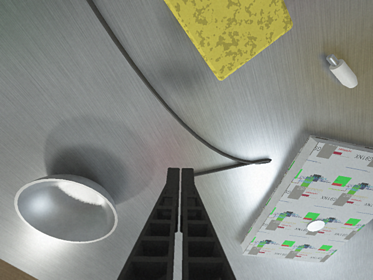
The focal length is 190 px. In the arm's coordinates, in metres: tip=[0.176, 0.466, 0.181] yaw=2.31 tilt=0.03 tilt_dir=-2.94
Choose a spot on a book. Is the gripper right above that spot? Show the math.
Book: at (313, 196)
Spot straight below the gripper: (180, 114)
Error right in the image: about 0.166 m
Error up in the image: about -0.097 m
Image right, in the arm's axes = (cos(yaw), sin(yaw)) = (cos(2.31), sin(2.31)) = (-0.674, 0.739)
Image up, in the arm's axes = (-sin(yaw), cos(yaw)) = (-0.739, -0.674)
Move = error right * image right + error up * image up = 0.166 * (-0.674, 0.739) + (-0.097) * (-0.739, -0.674) = (-0.040, 0.188) m
Target = tip + move = (0.176, 0.466) + (-0.040, 0.188) = (0.136, 0.654) m
Length of the move = sqrt((-0.040)^2 + 0.188^2) = 0.192 m
Lined up (within 0.02 m)? 0.192 >= 0.02, so no
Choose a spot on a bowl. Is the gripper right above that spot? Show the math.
Bowl: at (67, 208)
Spot straight below the gripper: (180, 114)
Error right in the image: about -0.147 m
Error up in the image: about -0.136 m
Image right, in the arm's axes = (cos(yaw), sin(yaw)) = (cos(2.31), sin(2.31)) = (-0.674, 0.739)
Image up, in the arm's axes = (-sin(yaw), cos(yaw)) = (-0.739, -0.674)
Move = error right * image right + error up * image up = -0.147 * (-0.674, 0.739) + (-0.136) * (-0.739, -0.674) = (0.200, -0.017) m
Target = tip + move = (0.176, 0.466) + (0.200, -0.017) = (0.376, 0.449) m
Length of the move = sqrt(0.200^2 + (-0.017)^2) = 0.201 m
Lined up (within 0.02 m)? 0.201 >= 0.02, so no
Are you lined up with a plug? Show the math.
Plug: at (342, 71)
Spot straight below the gripper: (180, 114)
Error right in the image: about 0.138 m
Error up in the image: about 0.047 m
Image right, in the arm's axes = (cos(yaw), sin(yaw)) = (cos(2.31), sin(2.31)) = (-0.674, 0.739)
Image up, in the arm's axes = (-sin(yaw), cos(yaw)) = (-0.739, -0.674)
Move = error right * image right + error up * image up = 0.138 * (-0.674, 0.739) + 0.047 * (-0.739, -0.674) = (-0.128, 0.070) m
Target = tip + move = (0.176, 0.466) + (-0.128, 0.070) = (0.048, 0.536) m
Length of the move = sqrt((-0.128)^2 + 0.070^2) = 0.146 m
Lined up (within 0.02 m)? 0.146 >= 0.02, so no
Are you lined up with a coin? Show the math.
Coin: at (315, 225)
Spot straight below the gripper: (180, 114)
Error right in the image: about 0.188 m
Error up in the image: about -0.151 m
Image right, in the arm's axes = (cos(yaw), sin(yaw)) = (cos(2.31), sin(2.31)) = (-0.674, 0.739)
Image up, in the arm's axes = (-sin(yaw), cos(yaw)) = (-0.739, -0.674)
Move = error right * image right + error up * image up = 0.188 * (-0.674, 0.739) + (-0.151) * (-0.739, -0.674) = (-0.015, 0.241) m
Target = tip + move = (0.176, 0.466) + (-0.015, 0.241) = (0.161, 0.707) m
Length of the move = sqrt((-0.015)^2 + 0.241^2) = 0.241 m
Lined up (within 0.02 m)? 0.241 >= 0.02, so no
